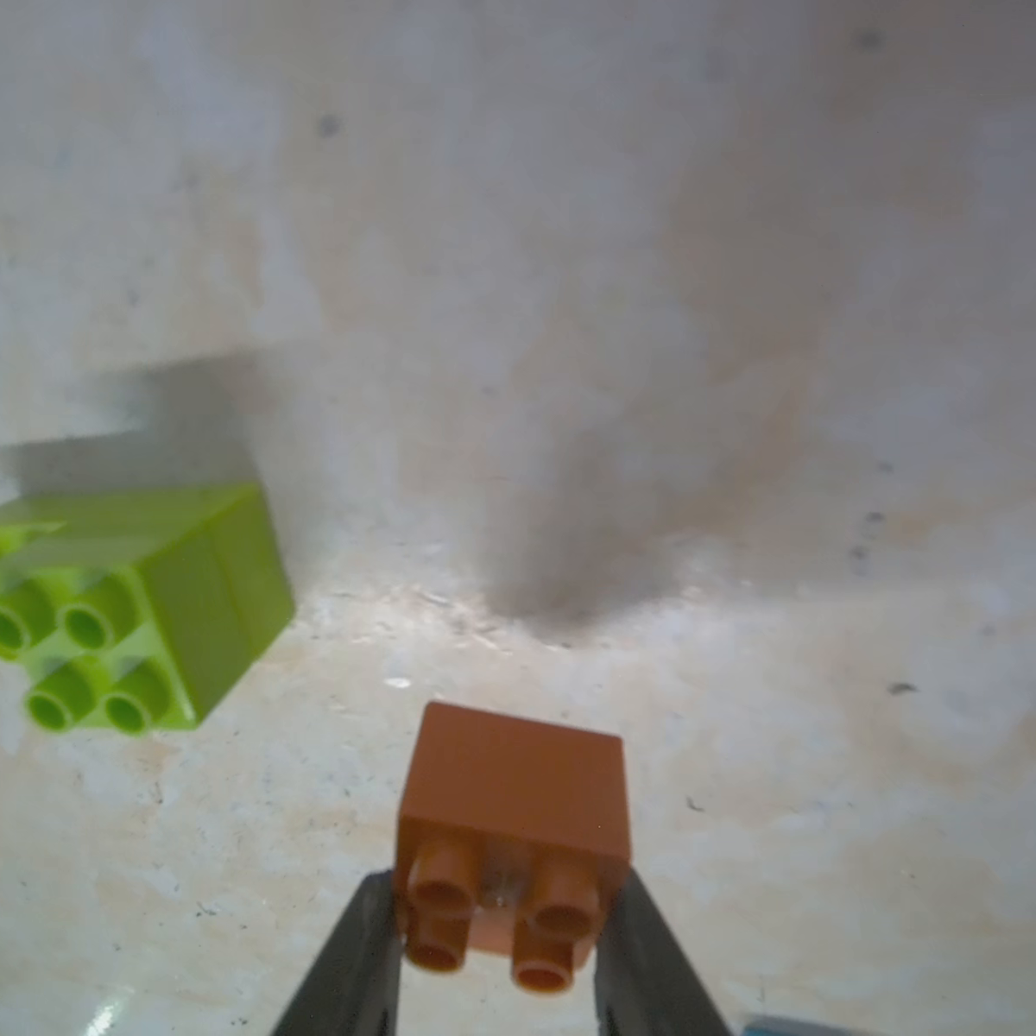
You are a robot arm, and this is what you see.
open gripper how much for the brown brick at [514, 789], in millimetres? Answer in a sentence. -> The real-world width of the brown brick at [514, 789] is close to 31 millimetres.
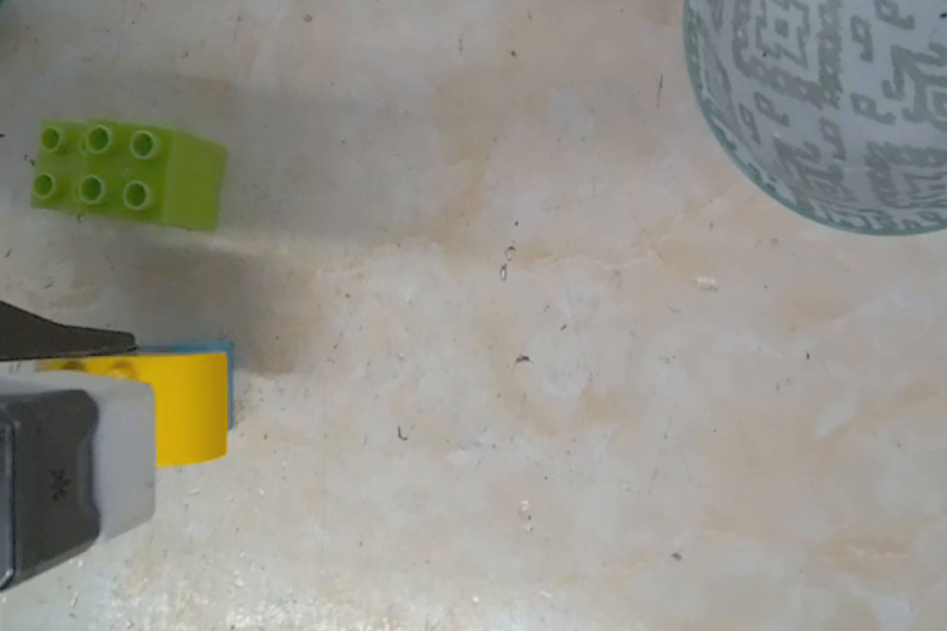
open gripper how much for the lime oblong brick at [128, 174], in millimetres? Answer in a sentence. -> The real-world width of the lime oblong brick at [128, 174] is close to 31 millimetres.
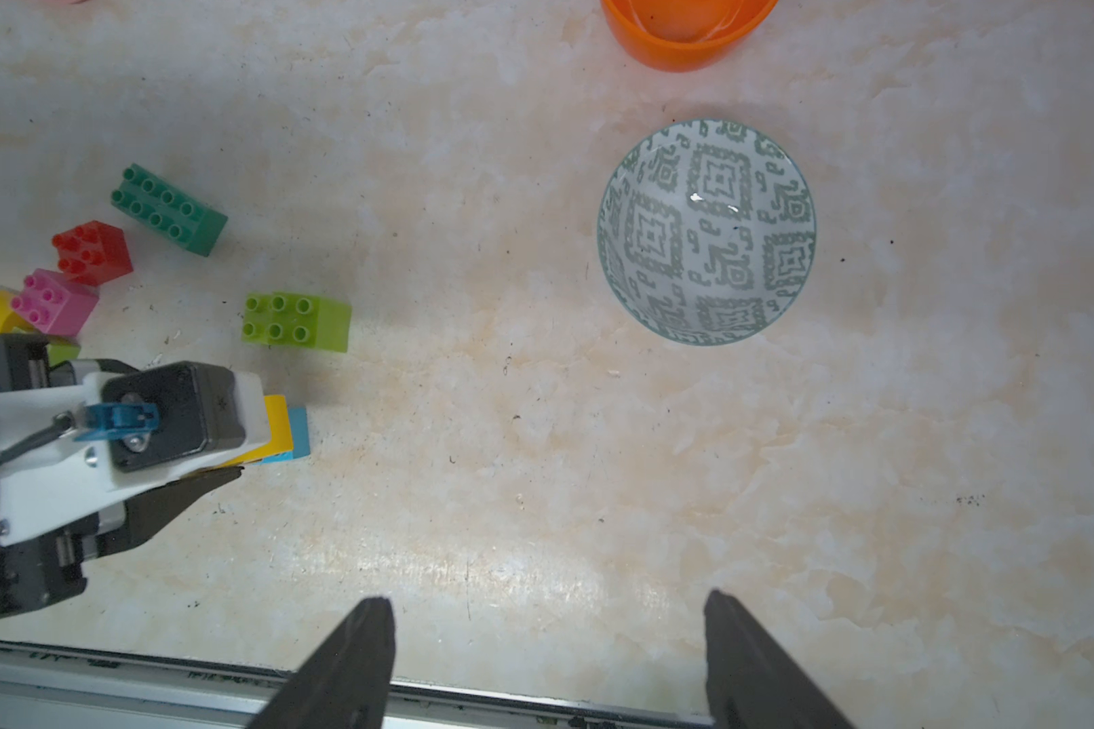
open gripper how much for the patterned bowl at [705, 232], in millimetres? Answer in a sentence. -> The real-world width of the patterned bowl at [705, 232] is close to 114 millimetres.
